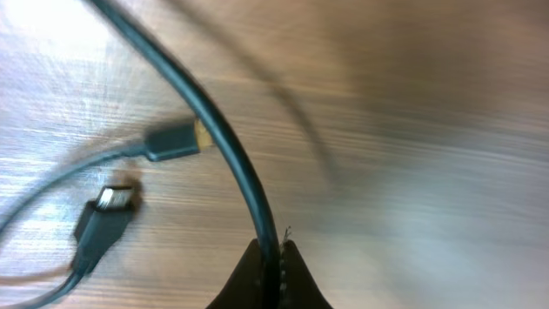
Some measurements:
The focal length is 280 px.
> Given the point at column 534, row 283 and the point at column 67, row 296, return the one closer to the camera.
The point at column 67, row 296
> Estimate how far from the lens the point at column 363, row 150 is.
About 6.5 inches
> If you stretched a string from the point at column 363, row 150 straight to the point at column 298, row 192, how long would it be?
About 1.8 inches
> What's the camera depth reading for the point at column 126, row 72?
About 5.1 inches
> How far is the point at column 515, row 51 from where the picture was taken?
About 6.1 inches
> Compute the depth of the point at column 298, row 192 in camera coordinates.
About 6.7 inches
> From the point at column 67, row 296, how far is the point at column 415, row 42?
About 9.9 inches
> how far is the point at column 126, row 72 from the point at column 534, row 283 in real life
About 13.7 inches
